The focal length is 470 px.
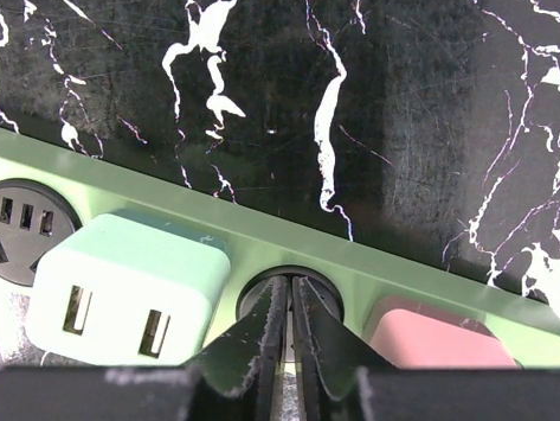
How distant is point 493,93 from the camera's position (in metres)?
0.162

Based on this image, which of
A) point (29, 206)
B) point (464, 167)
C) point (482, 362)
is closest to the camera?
point (482, 362)

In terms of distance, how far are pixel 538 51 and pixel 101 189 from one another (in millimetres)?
152

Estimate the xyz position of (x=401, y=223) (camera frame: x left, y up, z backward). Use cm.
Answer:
(-4.7, -0.5, -17.7)

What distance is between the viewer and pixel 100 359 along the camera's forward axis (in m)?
0.105

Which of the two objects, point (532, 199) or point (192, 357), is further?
point (532, 199)

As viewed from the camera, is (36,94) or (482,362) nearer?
(482,362)

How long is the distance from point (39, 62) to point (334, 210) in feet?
0.382

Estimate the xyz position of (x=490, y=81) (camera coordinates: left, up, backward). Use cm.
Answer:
(-7.3, 4.5, -16.1)

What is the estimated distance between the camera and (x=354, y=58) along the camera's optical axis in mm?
160

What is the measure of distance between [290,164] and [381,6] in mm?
61

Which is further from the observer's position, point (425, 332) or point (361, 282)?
point (361, 282)

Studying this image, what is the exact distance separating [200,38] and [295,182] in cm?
5.9

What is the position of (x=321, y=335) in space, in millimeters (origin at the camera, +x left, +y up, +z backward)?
(-8, -25, -94)

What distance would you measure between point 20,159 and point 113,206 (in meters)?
0.033

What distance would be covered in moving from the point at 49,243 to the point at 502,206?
0.525ft

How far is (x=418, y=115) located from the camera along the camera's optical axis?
0.540 feet

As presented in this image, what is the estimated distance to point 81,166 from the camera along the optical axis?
0.157 meters

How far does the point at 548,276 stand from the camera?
181 mm

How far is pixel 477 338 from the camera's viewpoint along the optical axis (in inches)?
5.02

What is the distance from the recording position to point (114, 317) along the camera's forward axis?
10.2 centimetres

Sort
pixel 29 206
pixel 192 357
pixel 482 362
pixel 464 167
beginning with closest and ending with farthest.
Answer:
pixel 192 357 → pixel 482 362 → pixel 29 206 → pixel 464 167

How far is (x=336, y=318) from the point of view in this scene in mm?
104
